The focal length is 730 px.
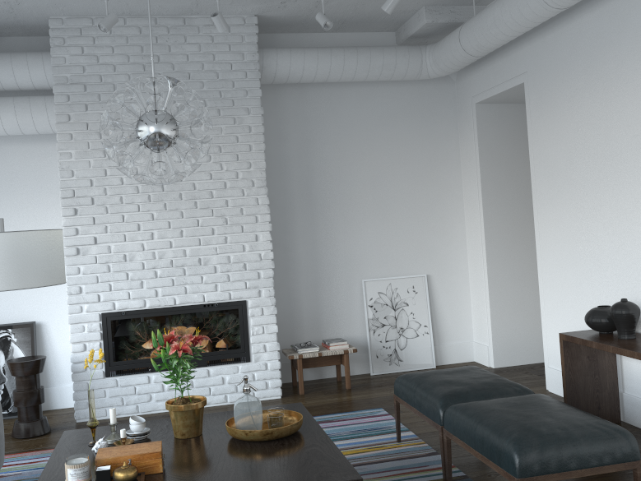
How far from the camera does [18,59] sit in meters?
5.80

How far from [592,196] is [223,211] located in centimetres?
286

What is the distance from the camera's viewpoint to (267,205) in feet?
20.0

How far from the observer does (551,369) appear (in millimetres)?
5658

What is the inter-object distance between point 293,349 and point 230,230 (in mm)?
1250

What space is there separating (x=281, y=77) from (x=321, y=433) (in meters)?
3.61

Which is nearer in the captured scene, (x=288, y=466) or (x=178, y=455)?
(x=288, y=466)

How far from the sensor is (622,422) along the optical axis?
188 inches

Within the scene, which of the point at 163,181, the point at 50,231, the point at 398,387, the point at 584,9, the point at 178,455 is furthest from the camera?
the point at 584,9

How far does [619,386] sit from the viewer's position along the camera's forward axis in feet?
15.9

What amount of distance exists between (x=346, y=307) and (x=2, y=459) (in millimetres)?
3384

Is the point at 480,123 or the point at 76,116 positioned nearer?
the point at 76,116

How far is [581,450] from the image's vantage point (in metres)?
3.09

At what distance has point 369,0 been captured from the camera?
5.90 m

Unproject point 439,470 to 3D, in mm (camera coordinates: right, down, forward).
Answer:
(662, 1277, 4086)

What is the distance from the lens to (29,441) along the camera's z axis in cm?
536

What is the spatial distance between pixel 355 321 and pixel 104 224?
2.46 m

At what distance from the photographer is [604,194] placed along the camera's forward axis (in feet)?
15.8

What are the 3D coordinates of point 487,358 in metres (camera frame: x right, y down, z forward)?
(1.55, 1.09, 6.80)

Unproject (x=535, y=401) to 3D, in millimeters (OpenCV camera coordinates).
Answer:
(1059, 794, 3620)

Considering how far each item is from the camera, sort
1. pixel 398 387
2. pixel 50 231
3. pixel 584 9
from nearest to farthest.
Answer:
pixel 50 231, pixel 398 387, pixel 584 9

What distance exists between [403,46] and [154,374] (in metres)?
3.57

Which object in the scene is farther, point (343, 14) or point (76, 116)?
point (343, 14)
